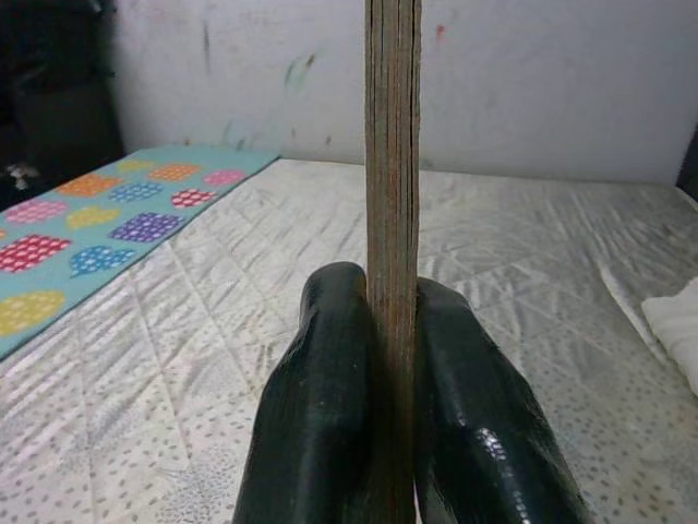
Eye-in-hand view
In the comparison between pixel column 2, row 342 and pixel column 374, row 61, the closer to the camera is pixel column 374, row 61.
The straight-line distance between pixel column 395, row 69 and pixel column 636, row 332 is 80 centimetres.
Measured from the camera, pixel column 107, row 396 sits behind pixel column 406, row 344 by 51 centimetres.
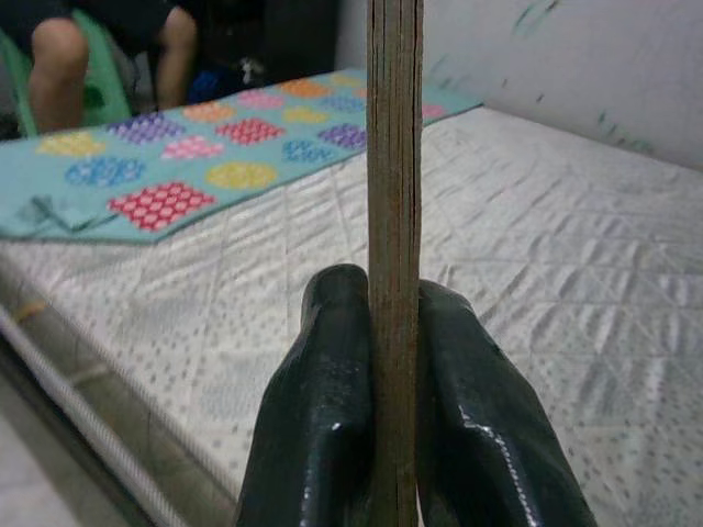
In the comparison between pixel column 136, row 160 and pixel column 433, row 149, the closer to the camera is pixel column 136, row 160.
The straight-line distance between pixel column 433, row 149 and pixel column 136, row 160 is 67 centimetres.
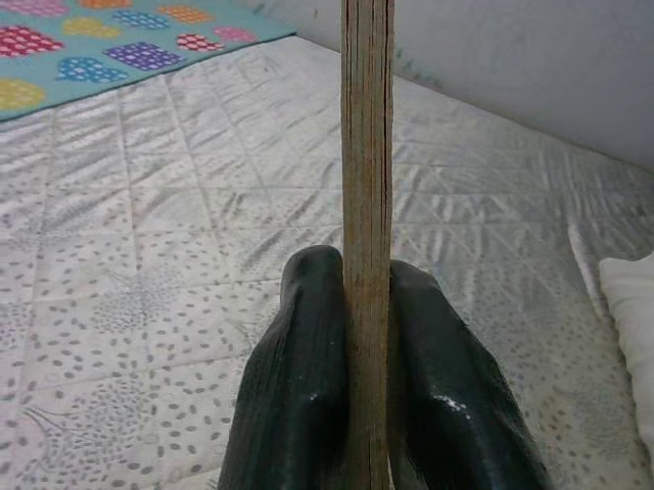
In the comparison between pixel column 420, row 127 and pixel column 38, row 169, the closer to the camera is pixel column 38, row 169.
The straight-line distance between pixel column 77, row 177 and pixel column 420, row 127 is 77 centimetres.
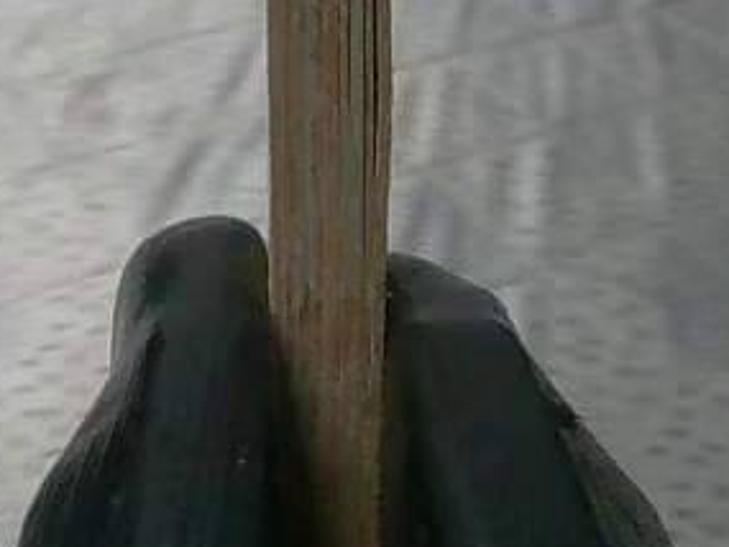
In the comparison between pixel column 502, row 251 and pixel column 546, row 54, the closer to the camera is pixel column 502, row 251.
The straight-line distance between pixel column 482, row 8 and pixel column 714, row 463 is 42 centimetres.
